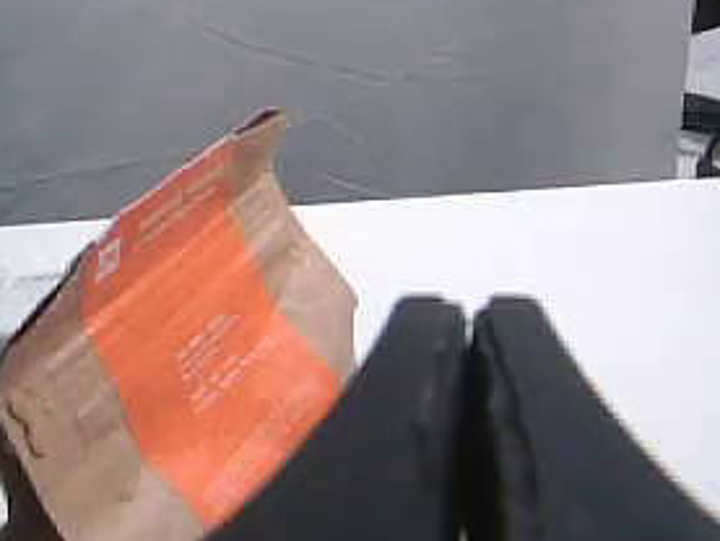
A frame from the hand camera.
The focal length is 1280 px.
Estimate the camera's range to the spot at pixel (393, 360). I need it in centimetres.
Around 10.2 cm.
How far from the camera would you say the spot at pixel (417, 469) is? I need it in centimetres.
Around 8.7 cm.
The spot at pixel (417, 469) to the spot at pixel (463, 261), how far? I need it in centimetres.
Around 56.9 cm.
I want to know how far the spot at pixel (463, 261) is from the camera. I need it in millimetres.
Around 653 mm.
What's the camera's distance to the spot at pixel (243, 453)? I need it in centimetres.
Around 34.2 cm.
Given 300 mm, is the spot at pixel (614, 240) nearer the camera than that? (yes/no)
No.
